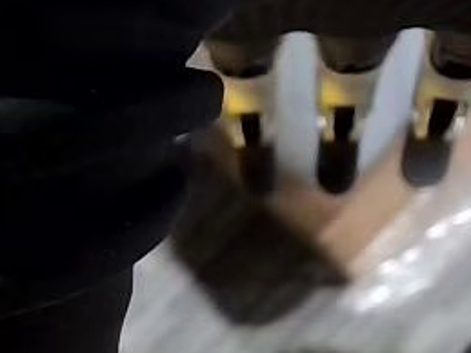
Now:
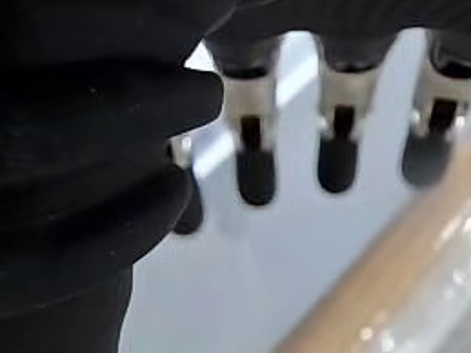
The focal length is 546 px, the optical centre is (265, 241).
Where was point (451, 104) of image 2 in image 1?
on the gripper
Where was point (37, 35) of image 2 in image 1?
on the gripper
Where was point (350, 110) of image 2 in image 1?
on the gripper
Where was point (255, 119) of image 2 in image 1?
on the gripper
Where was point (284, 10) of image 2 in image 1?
on the gripper
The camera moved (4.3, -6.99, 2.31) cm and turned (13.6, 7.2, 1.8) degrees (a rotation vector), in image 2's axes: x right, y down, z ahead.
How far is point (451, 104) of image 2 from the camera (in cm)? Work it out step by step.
Same point in image 1: it moves with the camera, so can't triangulate
Depth by eye: about 13.6 cm
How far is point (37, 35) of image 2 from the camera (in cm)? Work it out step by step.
Same point in image 1: it moves with the camera, so can't triangulate
Depth by eye: about 5.1 cm
